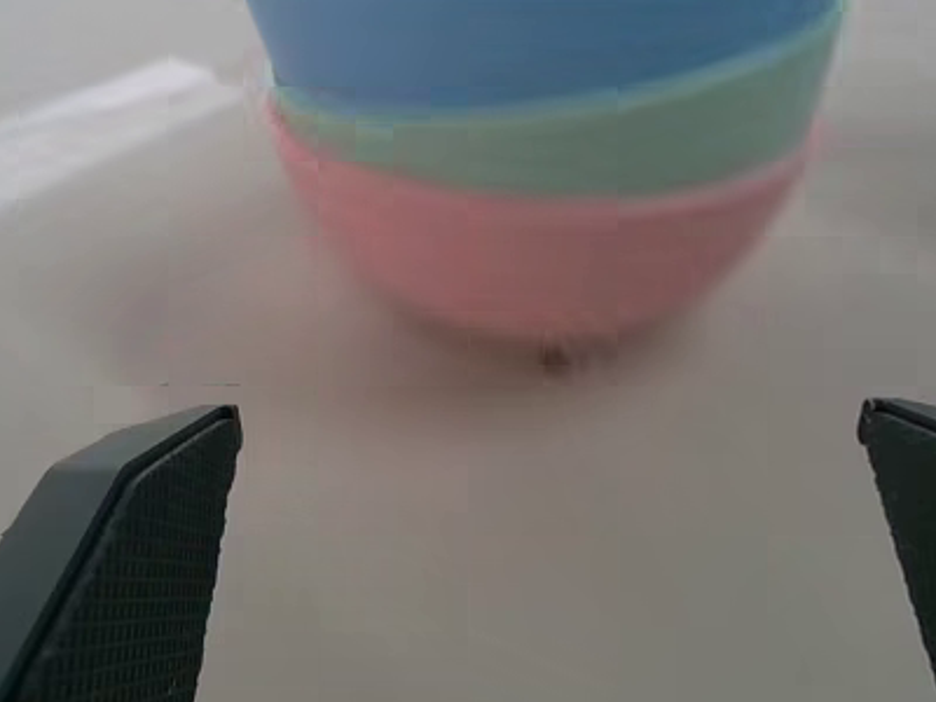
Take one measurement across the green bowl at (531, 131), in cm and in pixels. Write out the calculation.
Actual size ≈ 10.8 cm
Endpoints: (347, 159), (821, 87)
Size in the image = √((821 − 347)² + (159 − 87)²) = 479 px
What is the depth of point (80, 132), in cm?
36.7
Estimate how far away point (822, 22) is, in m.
0.200
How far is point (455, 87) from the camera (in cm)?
18.1
